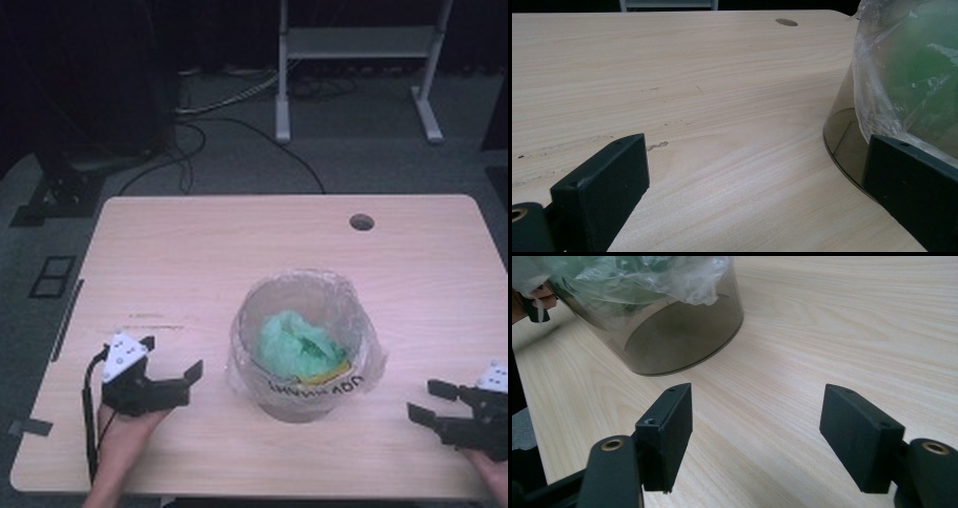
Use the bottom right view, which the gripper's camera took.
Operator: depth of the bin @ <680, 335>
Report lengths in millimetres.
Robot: 186 mm.
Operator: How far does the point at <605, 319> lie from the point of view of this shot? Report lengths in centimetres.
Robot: 17.1 cm.
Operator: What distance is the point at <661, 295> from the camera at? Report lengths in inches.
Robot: 6.4 in.
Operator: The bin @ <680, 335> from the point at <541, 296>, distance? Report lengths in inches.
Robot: 11.5 in.
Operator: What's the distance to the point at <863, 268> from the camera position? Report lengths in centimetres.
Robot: 24.0 cm.
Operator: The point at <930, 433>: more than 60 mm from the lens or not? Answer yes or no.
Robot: Yes.
